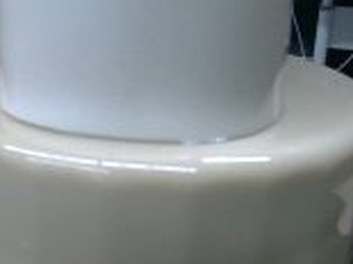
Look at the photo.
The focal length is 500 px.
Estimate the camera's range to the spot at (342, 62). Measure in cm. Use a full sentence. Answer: The z-distance from the camera to the spot at (342, 62) is 192.0 cm.
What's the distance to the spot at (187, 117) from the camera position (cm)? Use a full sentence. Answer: Looking through the camera, the spot at (187, 117) is about 5.6 cm away.
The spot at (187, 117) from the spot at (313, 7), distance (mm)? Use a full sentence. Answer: The direct distance between the spot at (187, 117) and the spot at (313, 7) works out to 1874 mm.
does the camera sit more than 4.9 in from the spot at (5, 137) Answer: no
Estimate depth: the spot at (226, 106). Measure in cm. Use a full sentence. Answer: The camera is separated from the spot at (226, 106) by 5.7 cm.
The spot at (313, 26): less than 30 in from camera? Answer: no
